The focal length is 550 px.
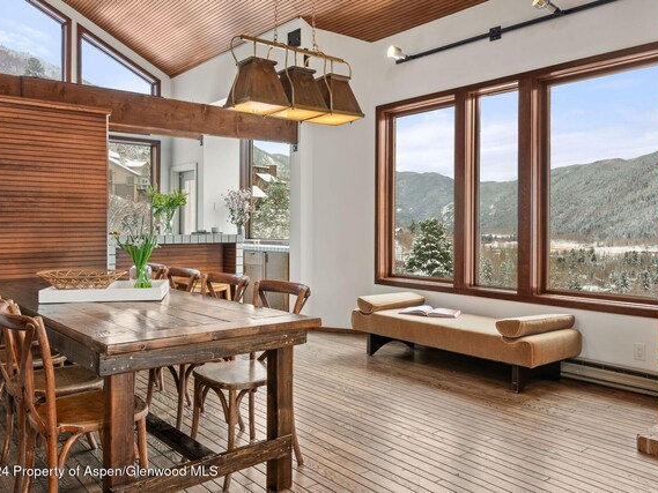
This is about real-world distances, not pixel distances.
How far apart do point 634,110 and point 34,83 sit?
5.52 meters

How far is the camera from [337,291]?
21.2 feet

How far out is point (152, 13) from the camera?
715cm

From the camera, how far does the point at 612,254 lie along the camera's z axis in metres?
4.42

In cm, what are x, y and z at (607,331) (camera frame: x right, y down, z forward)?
(219, 67, 427)

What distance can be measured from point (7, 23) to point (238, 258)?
14.3ft

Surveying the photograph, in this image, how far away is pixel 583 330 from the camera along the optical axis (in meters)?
4.44

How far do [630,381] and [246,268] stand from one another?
17.3 feet

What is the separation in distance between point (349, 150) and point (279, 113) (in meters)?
3.10

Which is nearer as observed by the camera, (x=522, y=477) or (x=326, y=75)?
(x=522, y=477)

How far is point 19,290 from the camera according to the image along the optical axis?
12.6 feet

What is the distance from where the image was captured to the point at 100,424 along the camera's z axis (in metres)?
2.19

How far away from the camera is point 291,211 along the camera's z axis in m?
6.71

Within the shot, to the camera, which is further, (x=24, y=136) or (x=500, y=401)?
(x=24, y=136)

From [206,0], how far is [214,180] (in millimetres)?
2812

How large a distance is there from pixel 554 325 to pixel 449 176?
79.0 inches

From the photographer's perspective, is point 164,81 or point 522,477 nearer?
point 522,477

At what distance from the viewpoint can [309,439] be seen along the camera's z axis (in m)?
3.19

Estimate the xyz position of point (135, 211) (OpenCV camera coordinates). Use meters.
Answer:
(-3.10, -0.56, 8.84)

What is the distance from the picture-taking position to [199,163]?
338 inches

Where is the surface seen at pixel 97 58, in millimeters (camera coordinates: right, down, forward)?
(-3400, -2772, 8110)

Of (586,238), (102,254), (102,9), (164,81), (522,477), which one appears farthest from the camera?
(164,81)

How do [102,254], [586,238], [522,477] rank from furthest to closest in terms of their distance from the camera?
1. [102,254]
2. [586,238]
3. [522,477]
